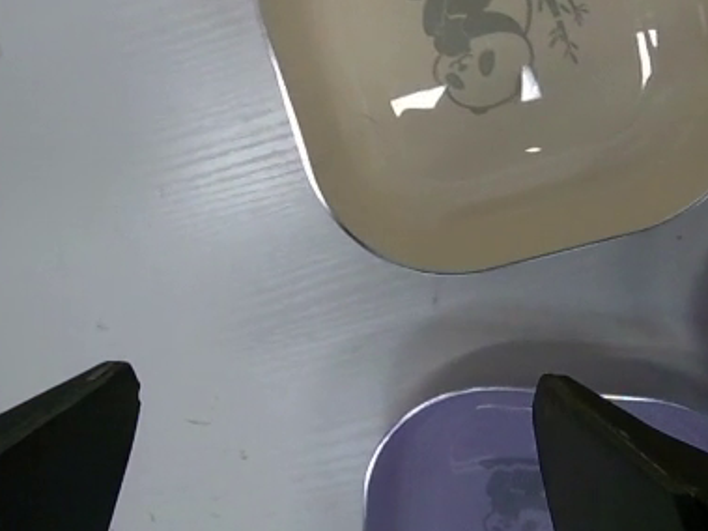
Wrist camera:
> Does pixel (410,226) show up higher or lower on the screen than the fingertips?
higher
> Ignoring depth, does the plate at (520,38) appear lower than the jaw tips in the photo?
no
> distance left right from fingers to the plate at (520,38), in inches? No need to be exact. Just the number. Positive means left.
-2
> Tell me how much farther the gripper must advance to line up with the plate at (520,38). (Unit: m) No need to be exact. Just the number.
0.15
